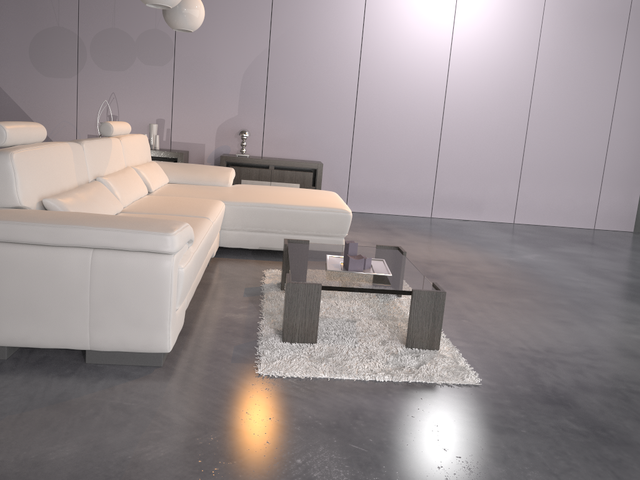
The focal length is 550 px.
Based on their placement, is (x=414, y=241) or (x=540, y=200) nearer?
(x=414, y=241)

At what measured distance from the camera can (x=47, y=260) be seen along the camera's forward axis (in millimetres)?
1975

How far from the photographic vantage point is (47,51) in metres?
5.81

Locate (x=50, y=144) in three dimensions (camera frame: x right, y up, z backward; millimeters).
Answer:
(-1255, 320, -2582)

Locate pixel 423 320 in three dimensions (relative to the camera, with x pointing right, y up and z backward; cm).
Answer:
(46, -48, -244)

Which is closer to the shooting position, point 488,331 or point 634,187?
point 488,331

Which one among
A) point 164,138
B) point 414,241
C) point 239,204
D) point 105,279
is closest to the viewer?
point 105,279

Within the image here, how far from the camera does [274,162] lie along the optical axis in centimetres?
578

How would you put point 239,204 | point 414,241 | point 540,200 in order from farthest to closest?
point 540,200 → point 414,241 → point 239,204

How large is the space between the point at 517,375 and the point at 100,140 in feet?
8.43

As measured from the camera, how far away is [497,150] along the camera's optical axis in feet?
20.9

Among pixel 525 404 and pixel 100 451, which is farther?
pixel 525 404

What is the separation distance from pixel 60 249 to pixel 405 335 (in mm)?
1547

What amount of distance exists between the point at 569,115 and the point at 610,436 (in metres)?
5.22

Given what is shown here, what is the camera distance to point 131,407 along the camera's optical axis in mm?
1800

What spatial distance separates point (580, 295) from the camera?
361cm

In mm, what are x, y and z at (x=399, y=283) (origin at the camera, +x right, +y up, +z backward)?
(362, -325, -2538)

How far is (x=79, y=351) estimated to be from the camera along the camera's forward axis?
217cm

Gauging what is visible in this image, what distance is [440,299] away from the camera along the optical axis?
95.7 inches

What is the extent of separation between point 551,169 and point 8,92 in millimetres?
6071

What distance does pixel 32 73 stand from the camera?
230 inches

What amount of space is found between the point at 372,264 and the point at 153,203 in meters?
1.43

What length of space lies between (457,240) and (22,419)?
4.12 metres
